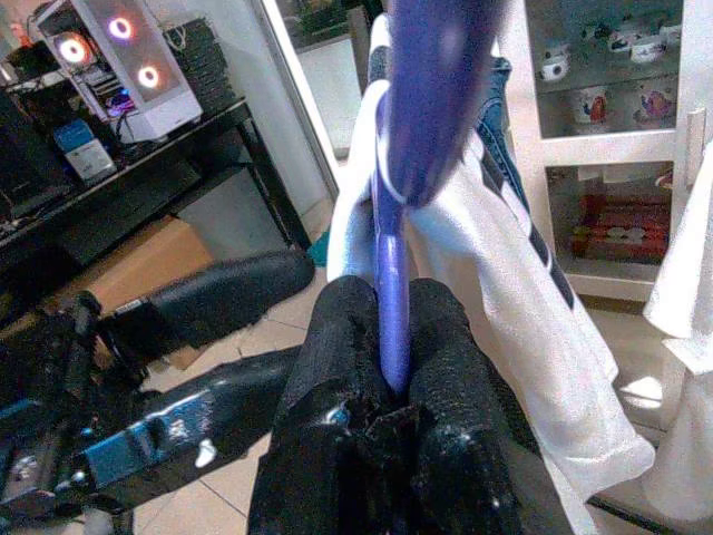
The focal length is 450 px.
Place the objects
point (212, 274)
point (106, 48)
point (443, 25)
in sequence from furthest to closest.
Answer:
point (106, 48), point (212, 274), point (443, 25)

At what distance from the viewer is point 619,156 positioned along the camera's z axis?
0.83m

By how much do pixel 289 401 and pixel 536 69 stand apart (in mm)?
963

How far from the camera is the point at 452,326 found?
74 mm

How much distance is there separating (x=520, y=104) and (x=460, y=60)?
0.90 m

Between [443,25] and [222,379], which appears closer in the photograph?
[443,25]

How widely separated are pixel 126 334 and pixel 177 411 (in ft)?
0.23

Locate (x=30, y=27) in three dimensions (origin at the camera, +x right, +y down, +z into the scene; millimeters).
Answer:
(-1003, -686, 1335)

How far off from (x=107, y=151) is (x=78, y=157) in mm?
104

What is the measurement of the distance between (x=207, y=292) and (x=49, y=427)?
0.223ft

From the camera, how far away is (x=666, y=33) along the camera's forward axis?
772 millimetres

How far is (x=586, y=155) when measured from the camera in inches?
33.81

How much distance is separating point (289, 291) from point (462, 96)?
4.99 inches

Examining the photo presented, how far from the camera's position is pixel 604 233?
100.7 cm

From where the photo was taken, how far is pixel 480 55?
0.205 ft

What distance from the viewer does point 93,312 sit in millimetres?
166

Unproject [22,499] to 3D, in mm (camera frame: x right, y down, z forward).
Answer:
(-79, 56, 102)

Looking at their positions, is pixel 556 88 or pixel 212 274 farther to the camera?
pixel 556 88

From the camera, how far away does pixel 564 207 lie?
1007 millimetres

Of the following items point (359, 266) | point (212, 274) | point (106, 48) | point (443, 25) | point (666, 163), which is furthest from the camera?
point (106, 48)

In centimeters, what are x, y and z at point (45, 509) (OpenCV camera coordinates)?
(-8.2, 6.5, 11.3)

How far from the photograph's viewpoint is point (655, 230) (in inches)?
37.19

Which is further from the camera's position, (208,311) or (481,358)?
(208,311)
